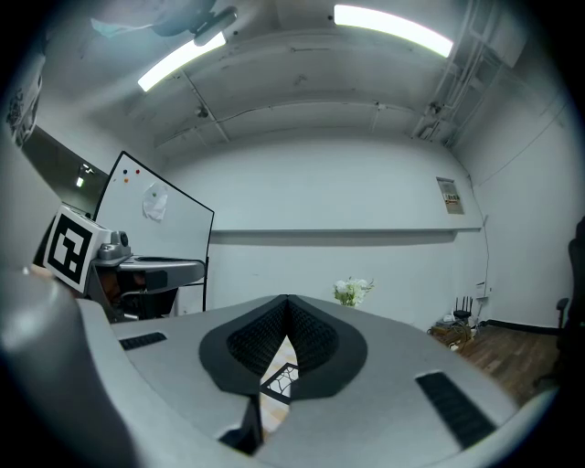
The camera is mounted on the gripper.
Relative to the camera, the spot at 356,183 sits at a depth of 1.44 meters.
Relative to the camera, the spot at 375,266 sits at a depth of 1.31 meters.
Relative to the camera, the spot at 284,245 sits at a depth of 1.54 meters.
Relative to the camera, the spot at 218,249 sits at a depth of 1.66 meters.
Relative to the camera, the spot at 201,129 sits at a depth of 1.71 meters.
Relative to the camera, the spot at 284,222 sits at a depth of 1.44 meters.
The spot at 389,259 has a depth from the camera of 1.30 meters.
